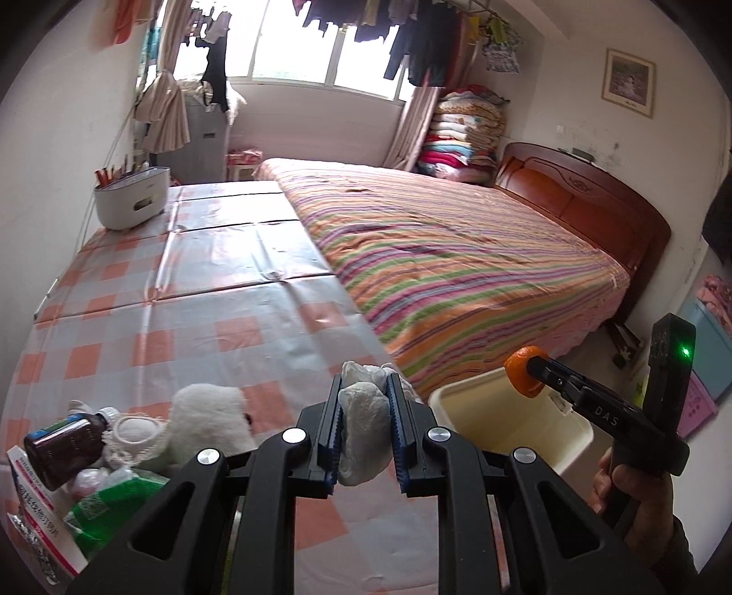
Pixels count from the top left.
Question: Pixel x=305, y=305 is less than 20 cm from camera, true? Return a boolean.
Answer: False

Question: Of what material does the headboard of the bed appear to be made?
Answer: Dark, reddish-brown wood

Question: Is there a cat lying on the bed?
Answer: No, there is no cat on the bed.

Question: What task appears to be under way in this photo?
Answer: Items are being picked up with grippers, apparently to clear the table into a cream-coloured bin.

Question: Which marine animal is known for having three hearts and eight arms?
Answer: The octopus

